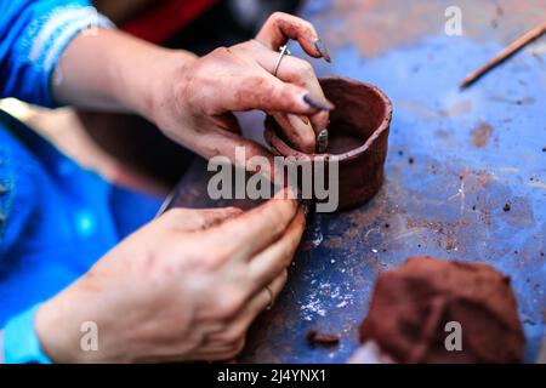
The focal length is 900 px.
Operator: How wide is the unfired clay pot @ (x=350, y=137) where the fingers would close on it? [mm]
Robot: 83 mm
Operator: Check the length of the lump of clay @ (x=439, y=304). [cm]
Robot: 8.3 cm
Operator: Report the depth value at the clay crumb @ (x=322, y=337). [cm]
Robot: 55.9 cm
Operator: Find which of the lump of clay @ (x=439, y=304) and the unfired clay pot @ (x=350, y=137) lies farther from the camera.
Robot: the unfired clay pot
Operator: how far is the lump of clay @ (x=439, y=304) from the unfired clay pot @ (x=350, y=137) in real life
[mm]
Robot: 203 mm
